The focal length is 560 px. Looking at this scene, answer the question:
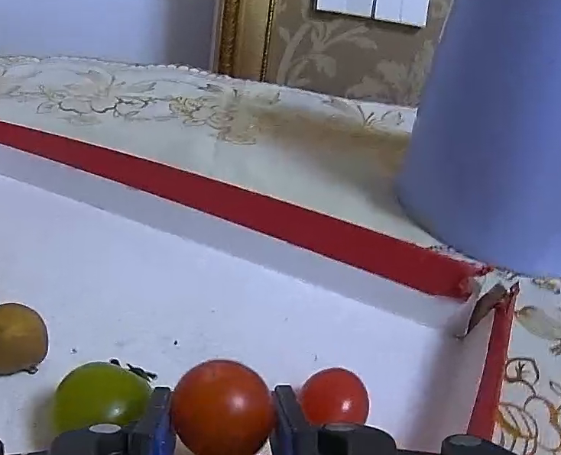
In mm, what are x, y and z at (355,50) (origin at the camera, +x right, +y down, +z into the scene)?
(115, -262, 819)

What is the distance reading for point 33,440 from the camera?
0.169 meters

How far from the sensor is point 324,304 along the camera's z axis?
0.254 meters

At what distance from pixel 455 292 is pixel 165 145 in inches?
9.25

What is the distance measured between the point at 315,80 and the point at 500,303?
26.01 inches

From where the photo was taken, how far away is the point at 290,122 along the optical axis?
0.474m

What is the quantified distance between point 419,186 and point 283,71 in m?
0.520

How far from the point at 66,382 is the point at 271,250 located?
129 mm

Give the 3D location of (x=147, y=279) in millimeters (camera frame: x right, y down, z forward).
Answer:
(-60, 23, 253)

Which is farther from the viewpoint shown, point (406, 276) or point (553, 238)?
point (553, 238)

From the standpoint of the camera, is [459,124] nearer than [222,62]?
Yes

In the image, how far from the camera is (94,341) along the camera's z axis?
0.215 metres

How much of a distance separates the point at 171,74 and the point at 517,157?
374mm

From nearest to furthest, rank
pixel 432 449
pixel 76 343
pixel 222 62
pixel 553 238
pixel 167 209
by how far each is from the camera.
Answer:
pixel 432 449
pixel 76 343
pixel 167 209
pixel 553 238
pixel 222 62

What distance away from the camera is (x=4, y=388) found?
185 mm

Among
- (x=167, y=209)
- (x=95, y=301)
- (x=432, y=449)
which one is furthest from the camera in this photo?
(x=167, y=209)

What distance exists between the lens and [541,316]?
0.283m

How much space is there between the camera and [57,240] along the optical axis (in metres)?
0.270

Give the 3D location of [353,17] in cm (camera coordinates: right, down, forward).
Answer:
(11.1, -30.7, 79.5)

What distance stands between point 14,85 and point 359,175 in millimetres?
322

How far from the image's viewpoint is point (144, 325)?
0.746 ft

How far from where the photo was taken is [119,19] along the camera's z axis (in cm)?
83.0

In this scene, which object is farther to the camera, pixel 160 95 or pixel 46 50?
pixel 46 50
